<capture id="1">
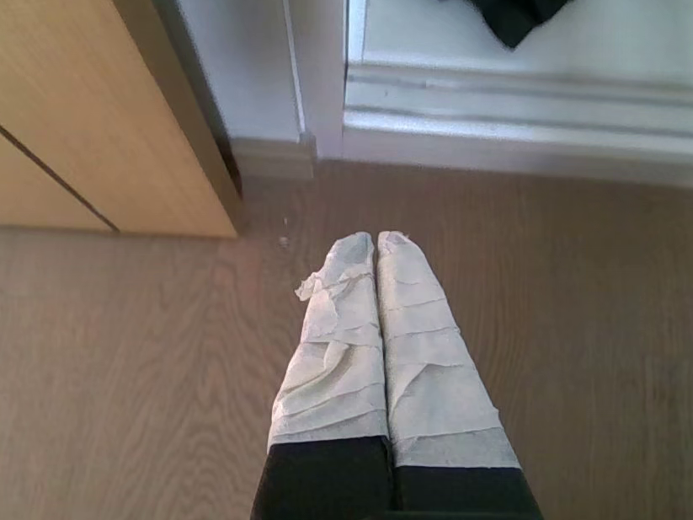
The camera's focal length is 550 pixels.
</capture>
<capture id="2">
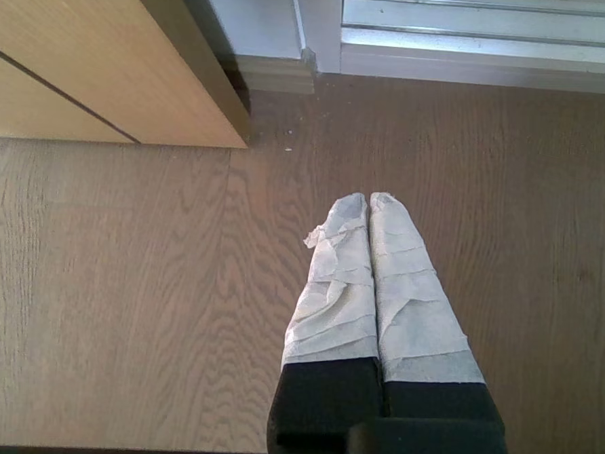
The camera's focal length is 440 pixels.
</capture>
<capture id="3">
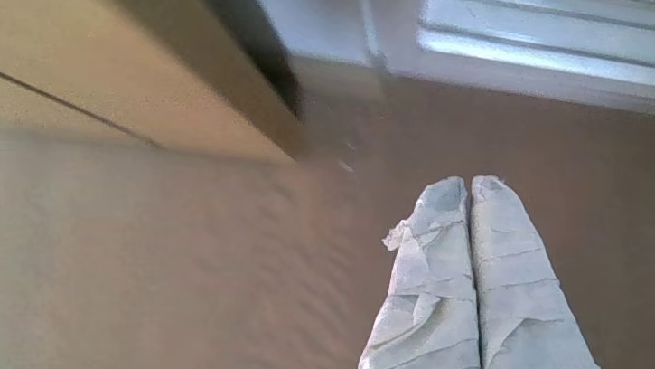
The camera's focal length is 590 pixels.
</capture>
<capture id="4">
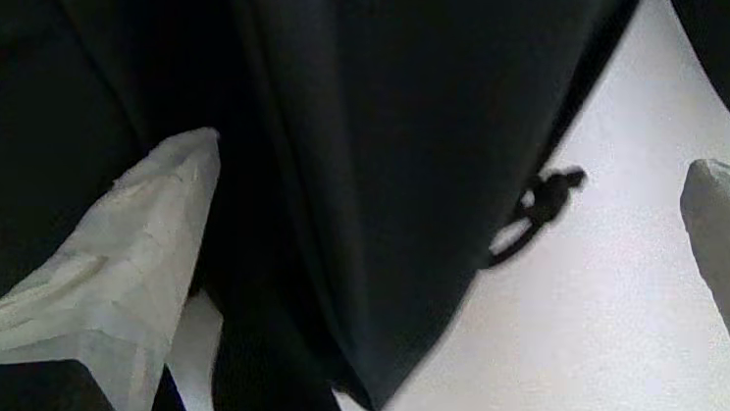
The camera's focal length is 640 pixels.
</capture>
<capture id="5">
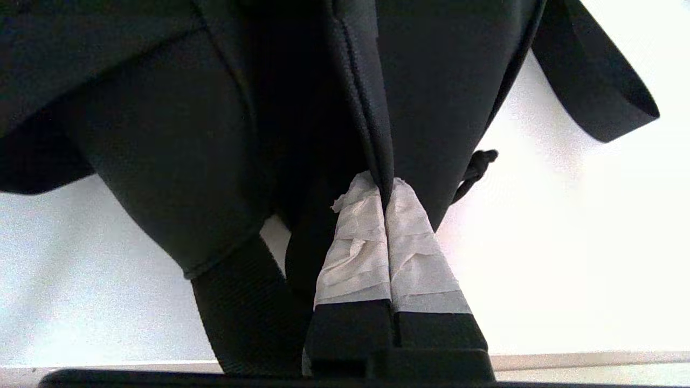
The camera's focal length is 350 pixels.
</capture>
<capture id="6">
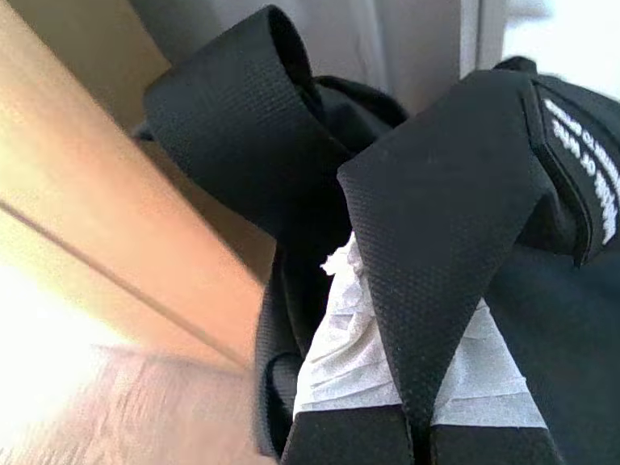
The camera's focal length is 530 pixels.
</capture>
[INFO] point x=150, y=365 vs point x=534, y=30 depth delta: 49 centimeters
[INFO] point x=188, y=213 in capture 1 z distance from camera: 58 centimeters
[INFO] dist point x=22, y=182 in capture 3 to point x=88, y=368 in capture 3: 22 centimeters
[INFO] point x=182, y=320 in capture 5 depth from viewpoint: 14 centimeters
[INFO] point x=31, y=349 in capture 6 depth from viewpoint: 93 centimeters
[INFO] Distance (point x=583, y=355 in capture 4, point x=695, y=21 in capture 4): 17 centimeters
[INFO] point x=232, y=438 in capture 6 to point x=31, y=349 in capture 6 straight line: 41 centimeters
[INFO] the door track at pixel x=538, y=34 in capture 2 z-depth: 54 centimeters
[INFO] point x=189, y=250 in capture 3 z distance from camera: 68 centimeters
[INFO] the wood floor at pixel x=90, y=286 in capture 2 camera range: 61 centimeters
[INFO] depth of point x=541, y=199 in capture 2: 59 centimeters
